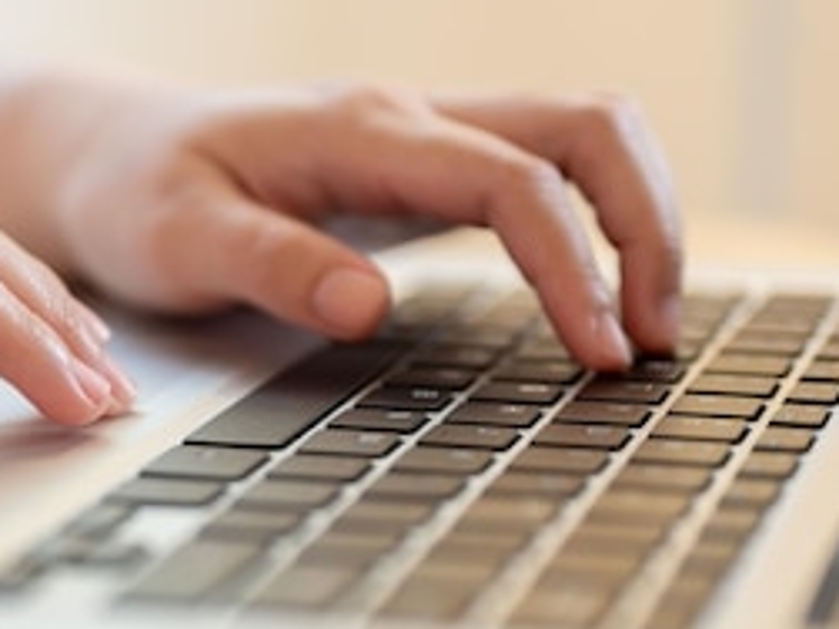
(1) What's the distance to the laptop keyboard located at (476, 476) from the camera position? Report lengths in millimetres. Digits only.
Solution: 522
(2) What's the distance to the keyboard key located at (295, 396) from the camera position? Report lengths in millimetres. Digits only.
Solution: 596
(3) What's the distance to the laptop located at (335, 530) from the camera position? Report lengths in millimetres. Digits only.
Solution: 489
